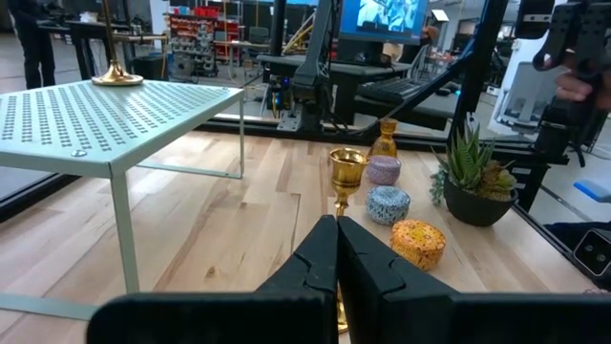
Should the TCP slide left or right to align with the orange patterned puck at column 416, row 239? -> Pretty sure it's right.
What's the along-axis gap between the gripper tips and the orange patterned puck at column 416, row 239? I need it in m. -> Around 0.219 m forward.
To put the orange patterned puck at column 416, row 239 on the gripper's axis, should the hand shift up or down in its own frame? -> The gripper should go down.
